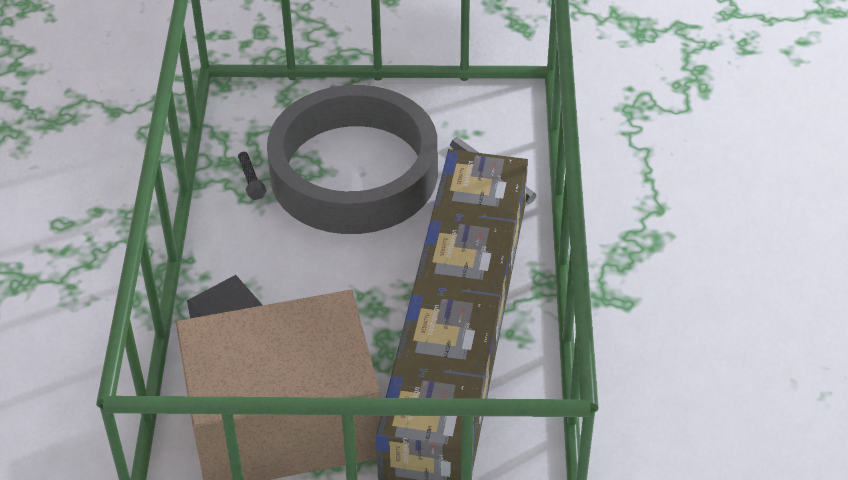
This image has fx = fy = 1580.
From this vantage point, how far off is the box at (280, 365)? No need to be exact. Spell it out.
twenty-nine inches
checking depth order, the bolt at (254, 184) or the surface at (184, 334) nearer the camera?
the surface at (184, 334)
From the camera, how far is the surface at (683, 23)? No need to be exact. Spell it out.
thirty-eight inches
